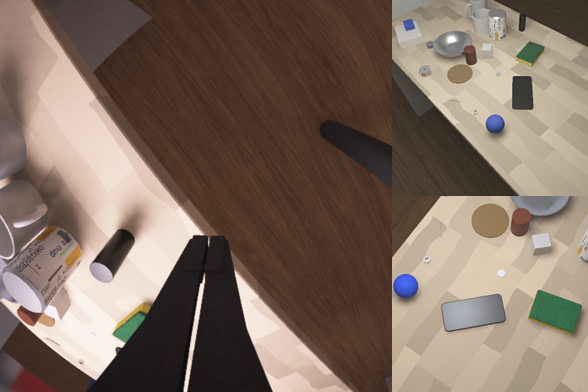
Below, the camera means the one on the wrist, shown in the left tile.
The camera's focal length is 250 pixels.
What two moves in the plane perpendicular to the gripper's axis would put the TCP in line with the cylinder near (112, 255)? A rough figure will do.
12 cm left / 11 cm down.
Left or right: where is the can near (42, 268) relative to the jaws?
Left.
I'm the arm. In my wrist camera, how far is the block near (59, 306) above or below where I'm pointing? A rough figure will do.
25 cm down.
would 4 cm of forward travel leave the gripper short of the can near (42, 268)
(yes/no)
Yes.
